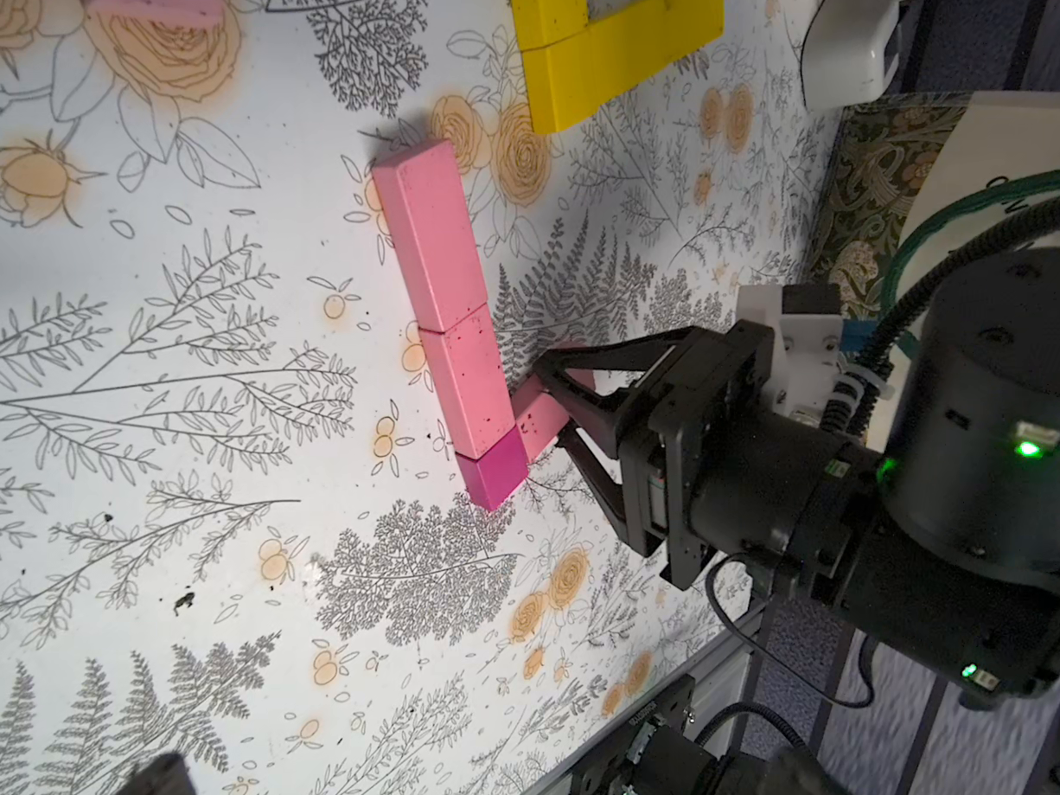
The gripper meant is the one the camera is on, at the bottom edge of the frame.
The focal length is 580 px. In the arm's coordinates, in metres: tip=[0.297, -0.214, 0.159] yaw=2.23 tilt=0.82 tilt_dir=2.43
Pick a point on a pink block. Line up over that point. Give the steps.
Pink block: pixel (418, 183)
Going straight down, the gripper lands at: (155, 516)
Error right in the image ≈ 0.095 m
Error up in the image ≈ 0.095 m
Image right, in the arm's axes = (cos(yaw), sin(yaw)) = (cos(2.23), sin(2.23)) = (-0.612, 0.790)
Image up, in the arm's axes = (-sin(yaw), cos(yaw)) = (-0.790, -0.612)
Move = error right × image right + error up × image up = 0.095 × (-0.612, 0.790) + 0.095 × (-0.790, -0.612) = (-0.133, 0.017) m
Target = tip + move = (0.297, -0.214) + (-0.133, 0.017) = (0.164, -0.197) m
Distance to move = √((-0.133)² + 0.017²) = 0.134 m
Lined up to begin with (within 0.02 m)? 0.134 ≥ 0.02, so no
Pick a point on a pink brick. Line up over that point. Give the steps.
Pink brick: pixel (464, 360)
Going straight down, the gripper lands at: (155, 516)
Error right in the image ≈ 0.119 m
Error up in the image ≈ 0.033 m
Image right, in the arm's axes = (cos(yaw), sin(yaw)) = (cos(2.23), sin(2.23)) = (-0.612, 0.790)
Image up, in the arm's axes = (-sin(yaw), cos(yaw)) = (-0.790, -0.612)
Move = error right × image right + error up × image up = 0.119 × (-0.612, 0.790) + 0.033 × (-0.790, -0.612) = (-0.099, 0.074) m
Target = tip + move = (0.297, -0.214) + (-0.099, 0.074) = (0.198, -0.140) m
Distance to move = √((-0.099)² + 0.074²) = 0.124 m
Lined up to begin with (within 0.02 m)? 0.124 ≥ 0.02, so no
